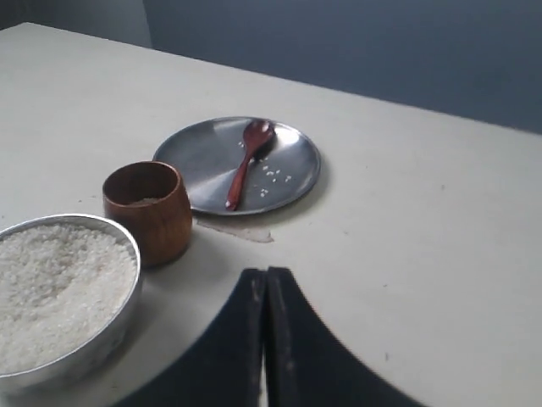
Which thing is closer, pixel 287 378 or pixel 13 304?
pixel 287 378

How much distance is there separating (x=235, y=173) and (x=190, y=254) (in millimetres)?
132

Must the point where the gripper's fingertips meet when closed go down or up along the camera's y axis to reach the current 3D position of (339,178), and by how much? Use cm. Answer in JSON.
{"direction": "up", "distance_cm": 4.1}

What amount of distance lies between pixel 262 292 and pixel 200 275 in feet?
0.950

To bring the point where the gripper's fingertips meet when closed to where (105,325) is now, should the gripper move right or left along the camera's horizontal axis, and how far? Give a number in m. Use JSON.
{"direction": "left", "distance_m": 0.102}

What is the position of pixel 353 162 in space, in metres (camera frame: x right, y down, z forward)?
(0.103, -0.030, 0.515)

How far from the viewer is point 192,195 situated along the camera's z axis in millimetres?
460

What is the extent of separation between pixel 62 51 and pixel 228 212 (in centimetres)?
59.7

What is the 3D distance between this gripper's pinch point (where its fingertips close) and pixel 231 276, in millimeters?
261

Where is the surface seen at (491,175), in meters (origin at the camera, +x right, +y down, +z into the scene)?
(0.260, -0.012, 0.494)

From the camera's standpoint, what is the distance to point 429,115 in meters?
0.606

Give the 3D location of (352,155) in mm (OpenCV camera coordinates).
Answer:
(105, -39, 527)

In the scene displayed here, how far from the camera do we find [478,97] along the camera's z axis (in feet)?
2.624

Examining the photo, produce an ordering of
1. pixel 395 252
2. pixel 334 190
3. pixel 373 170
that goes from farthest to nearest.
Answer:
pixel 373 170 → pixel 334 190 → pixel 395 252

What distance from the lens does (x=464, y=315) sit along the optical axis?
346mm

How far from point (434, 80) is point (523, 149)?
1.044 feet

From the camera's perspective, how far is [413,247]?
1.328ft

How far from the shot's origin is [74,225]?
34.3 centimetres

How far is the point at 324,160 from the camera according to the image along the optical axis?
0.518 meters

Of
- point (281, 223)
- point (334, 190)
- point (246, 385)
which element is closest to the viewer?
point (246, 385)

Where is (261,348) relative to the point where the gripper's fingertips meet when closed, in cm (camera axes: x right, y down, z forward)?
(-0.1, 0.0, -3.8)

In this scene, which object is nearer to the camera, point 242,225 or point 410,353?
point 410,353

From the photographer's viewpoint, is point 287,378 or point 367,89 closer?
point 287,378

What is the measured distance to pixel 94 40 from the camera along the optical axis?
2.799 ft

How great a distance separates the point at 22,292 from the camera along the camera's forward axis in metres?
0.297

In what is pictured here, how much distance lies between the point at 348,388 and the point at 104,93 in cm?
68.0

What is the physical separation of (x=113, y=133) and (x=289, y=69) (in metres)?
0.493
